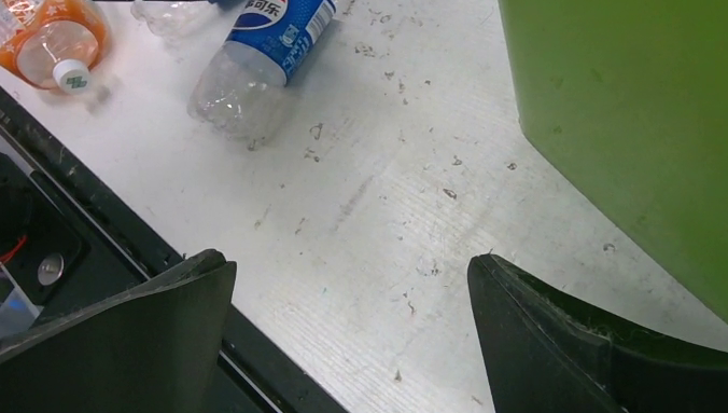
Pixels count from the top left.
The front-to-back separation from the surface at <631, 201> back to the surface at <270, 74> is 137 mm.
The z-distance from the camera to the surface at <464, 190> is 322 mm.
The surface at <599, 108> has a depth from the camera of 195 mm.
